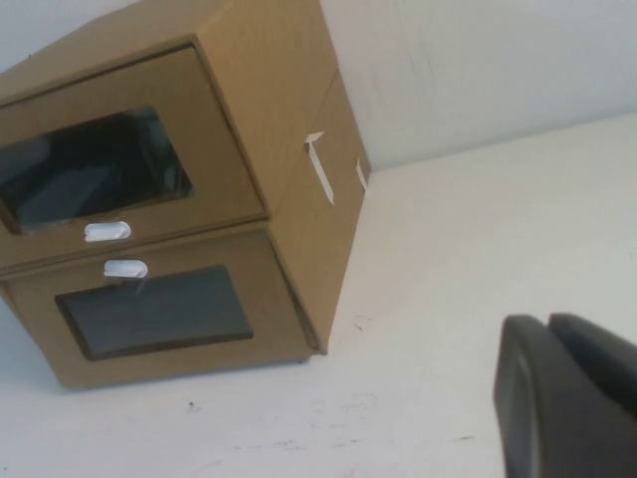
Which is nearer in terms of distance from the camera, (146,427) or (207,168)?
(207,168)

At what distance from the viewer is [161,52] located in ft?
1.339

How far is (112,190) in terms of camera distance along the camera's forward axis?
47.9 centimetres

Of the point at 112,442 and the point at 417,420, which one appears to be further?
the point at 112,442

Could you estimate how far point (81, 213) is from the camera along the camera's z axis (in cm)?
49.8

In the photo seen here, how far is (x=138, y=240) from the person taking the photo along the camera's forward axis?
499 mm

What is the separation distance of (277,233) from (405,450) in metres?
0.188

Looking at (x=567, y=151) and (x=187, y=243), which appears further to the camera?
(x=567, y=151)

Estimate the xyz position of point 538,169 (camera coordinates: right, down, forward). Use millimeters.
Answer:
(260, -87, 689)

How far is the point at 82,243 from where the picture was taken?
1.676 ft

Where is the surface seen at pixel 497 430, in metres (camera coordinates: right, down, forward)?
(0.128, 0.127, 0.415)

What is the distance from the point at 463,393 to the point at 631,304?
15.1 cm

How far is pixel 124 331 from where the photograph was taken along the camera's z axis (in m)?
0.567

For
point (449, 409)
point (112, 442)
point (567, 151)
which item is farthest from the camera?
point (567, 151)

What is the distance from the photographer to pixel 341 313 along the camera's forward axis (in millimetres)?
585

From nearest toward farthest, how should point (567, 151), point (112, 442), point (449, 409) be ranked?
point (449, 409) → point (112, 442) → point (567, 151)

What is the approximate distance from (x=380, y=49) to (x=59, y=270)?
448mm

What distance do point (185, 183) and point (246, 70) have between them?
0.100 m

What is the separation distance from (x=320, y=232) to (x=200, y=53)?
0.754 ft

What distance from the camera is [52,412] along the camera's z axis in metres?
0.609

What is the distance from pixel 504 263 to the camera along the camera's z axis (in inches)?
22.30

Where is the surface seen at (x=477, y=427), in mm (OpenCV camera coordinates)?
(116, 127, 423)

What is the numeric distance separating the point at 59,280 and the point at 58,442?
0.508 feet
